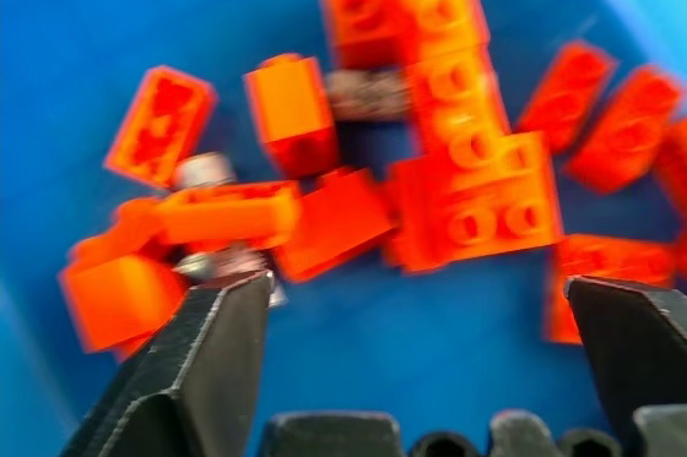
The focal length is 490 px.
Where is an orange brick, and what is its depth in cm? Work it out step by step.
Pixel: (173, 103)
Edge pixels: (138, 180), (187, 74)
Apparent span = sqrt((187 - 138)^2 + (180 - 74)^2) = 117 px
Real span ≈ 3.3 cm
Depth = focal length * real span / apparent span = 490 * 3.3 / 117 = 13.8 cm
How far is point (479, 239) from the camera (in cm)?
12.3
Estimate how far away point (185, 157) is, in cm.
13.8
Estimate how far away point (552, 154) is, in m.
0.147
